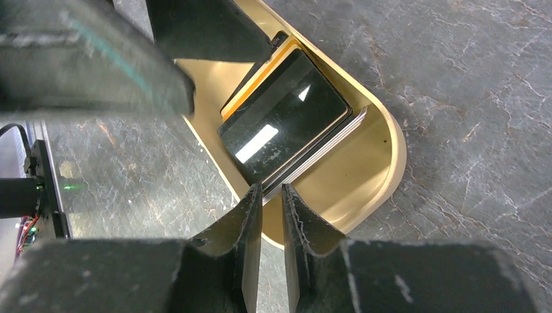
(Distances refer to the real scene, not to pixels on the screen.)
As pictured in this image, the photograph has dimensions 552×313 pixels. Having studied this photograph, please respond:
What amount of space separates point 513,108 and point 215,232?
15.9 cm

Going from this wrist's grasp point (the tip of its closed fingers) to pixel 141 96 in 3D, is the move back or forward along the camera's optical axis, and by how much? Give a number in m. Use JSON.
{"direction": "back", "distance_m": 0.060}

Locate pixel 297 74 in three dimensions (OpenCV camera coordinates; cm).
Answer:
(1.5, -5.4, 18.2)

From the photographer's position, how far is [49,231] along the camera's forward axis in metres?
0.42

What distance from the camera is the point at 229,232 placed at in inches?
3.23

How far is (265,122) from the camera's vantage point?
19.5cm

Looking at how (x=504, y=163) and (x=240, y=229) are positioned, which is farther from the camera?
(x=504, y=163)

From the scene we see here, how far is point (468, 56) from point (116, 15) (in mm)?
171

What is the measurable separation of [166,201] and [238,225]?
228mm

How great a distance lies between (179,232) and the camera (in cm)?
27.7

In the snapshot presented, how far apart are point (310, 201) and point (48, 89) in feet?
0.49

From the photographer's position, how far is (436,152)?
0.16 m

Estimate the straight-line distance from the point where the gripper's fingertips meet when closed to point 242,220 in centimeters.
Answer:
5.8

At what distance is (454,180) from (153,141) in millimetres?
283

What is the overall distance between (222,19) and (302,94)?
2.55 inches

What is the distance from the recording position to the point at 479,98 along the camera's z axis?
151mm

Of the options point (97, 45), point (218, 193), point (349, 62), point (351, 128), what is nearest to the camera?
point (97, 45)

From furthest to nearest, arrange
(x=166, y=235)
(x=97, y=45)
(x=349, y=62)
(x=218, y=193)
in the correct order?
(x=166, y=235) > (x=218, y=193) > (x=349, y=62) > (x=97, y=45)

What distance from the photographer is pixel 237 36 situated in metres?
0.16

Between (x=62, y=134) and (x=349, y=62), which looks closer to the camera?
(x=349, y=62)

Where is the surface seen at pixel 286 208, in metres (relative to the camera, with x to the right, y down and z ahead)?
(0.005, 0.019, 0.107)

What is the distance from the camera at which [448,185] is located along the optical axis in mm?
156

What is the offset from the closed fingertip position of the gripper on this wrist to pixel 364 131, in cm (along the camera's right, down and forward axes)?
(5.9, -3.3, 2.8)

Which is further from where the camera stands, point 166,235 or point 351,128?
point 166,235

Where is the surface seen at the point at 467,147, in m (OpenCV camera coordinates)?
(0.105, -0.005, 0.152)

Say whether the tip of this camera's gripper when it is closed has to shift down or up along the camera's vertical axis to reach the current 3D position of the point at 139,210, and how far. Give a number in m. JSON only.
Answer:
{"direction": "down", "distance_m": 0.043}

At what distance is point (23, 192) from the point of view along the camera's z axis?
42.8 centimetres
